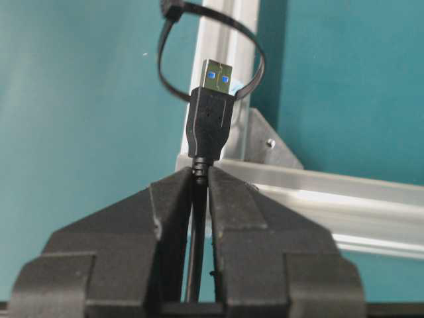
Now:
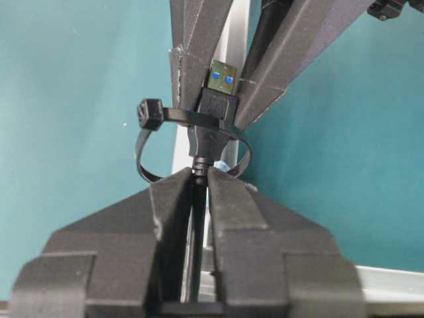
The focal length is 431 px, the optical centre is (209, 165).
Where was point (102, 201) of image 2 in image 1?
[126, 130]
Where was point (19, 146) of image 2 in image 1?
[52, 80]
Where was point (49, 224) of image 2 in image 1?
[78, 148]
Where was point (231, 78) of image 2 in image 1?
moved
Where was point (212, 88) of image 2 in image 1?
moved
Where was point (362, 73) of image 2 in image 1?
[375, 23]
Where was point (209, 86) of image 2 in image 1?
moved
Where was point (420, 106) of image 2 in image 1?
out of view
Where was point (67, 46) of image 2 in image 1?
out of view
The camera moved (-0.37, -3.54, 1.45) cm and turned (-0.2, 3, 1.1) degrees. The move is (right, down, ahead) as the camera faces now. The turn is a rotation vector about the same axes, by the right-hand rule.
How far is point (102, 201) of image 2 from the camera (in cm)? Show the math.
Same point in image 1: (126, 130)
Lens distortion: small
With the camera's turn undone = (126, 130) rotated by (0.2, -3, -1.1) degrees = (102, 130)
Parallax in y = 130 - 201 = -71 px
Pixels from centre = 130 - 165 = -35 px
Depth = (focal length · move down - pixels from centre · move ahead) / parallax = (431 · (-3.54) - (-35) · 1.45) / (-71) = (-1525.74 - (-50.75)) / (-71) = -1474.99 / (-71) = 20.8 cm
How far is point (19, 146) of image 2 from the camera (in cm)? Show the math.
Same point in image 1: (52, 80)
Lens distortion: small
With the camera's turn undone = (52, 80) rotated by (0.2, -3, -1.1) degrees = (24, 80)
Parallax in y = 80 - 146 = -66 px
Pixels from centre = 80 - 165 = -85 px
Depth = (focal length · move down - pixels from centre · move ahead) / parallax = (431 · (-3.54) - (-85) · 1.45) / (-66) = (-1525.74 - (-123.25)) / (-66) = -1402.49 / (-66) = 21.2 cm
